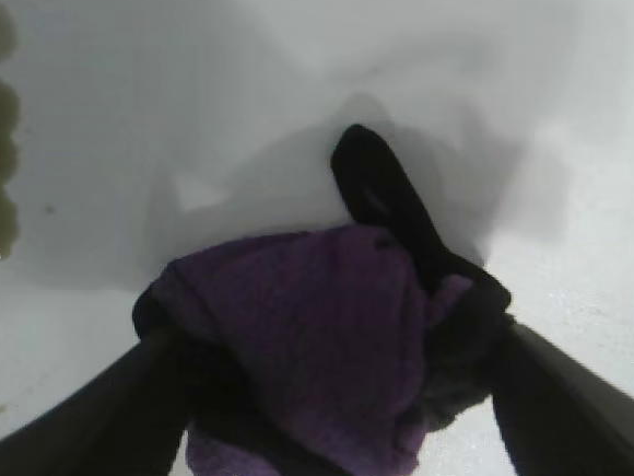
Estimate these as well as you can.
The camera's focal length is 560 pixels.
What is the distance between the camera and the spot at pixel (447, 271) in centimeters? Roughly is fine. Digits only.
14
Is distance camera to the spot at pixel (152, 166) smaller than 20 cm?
yes
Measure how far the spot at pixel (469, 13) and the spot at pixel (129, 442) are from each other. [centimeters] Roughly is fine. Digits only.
12
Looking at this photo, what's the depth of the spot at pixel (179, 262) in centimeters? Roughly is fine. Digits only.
15
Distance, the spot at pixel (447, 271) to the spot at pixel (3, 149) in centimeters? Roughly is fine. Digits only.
12
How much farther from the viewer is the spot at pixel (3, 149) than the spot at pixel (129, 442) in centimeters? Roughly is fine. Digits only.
6
